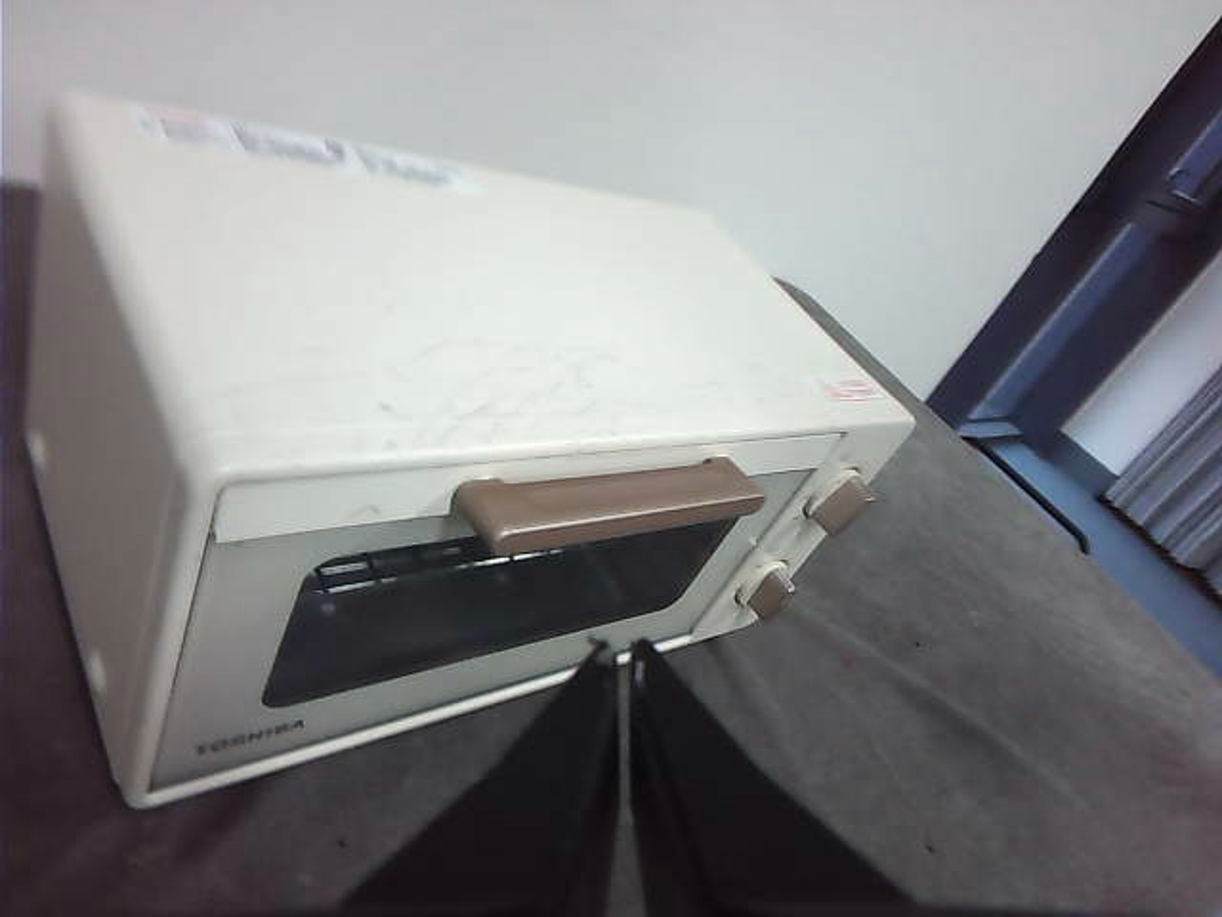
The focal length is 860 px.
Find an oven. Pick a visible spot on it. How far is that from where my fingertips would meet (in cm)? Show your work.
Where the fingertips would meet: at (632, 667), depth: about 12.3 cm
Oven: at (442, 323), depth: about 32.6 cm
Ahead = object depth - fingertip depth = 32.6 - 12.3 = 20.3 cm
Right of the fingertips: about -7.0 cm
Down from the fingertips: about -8.1 cm
Straight-line distance = sqrt(ahead^2 + right^2 + down^2) = sqrt(20.3^2 + (-7.0)^2 + (-8.1)^2) = 22.9 cm
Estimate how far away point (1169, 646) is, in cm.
87.2
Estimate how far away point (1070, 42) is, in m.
1.173
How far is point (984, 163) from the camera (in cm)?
127.0
